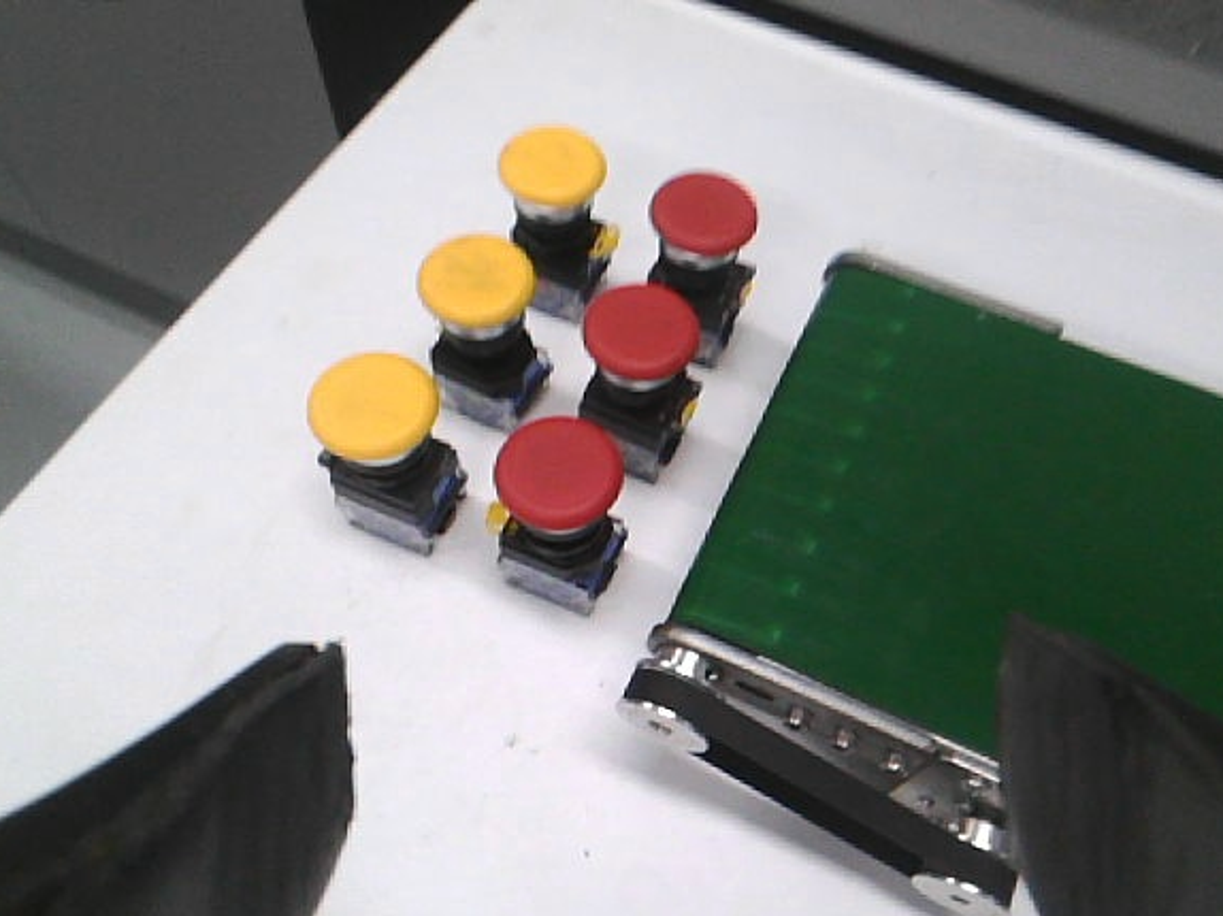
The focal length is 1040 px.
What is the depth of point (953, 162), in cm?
48.5
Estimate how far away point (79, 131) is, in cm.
101.7
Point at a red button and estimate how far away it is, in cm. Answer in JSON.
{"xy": [559, 467], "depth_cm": 30.8}
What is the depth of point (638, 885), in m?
0.324
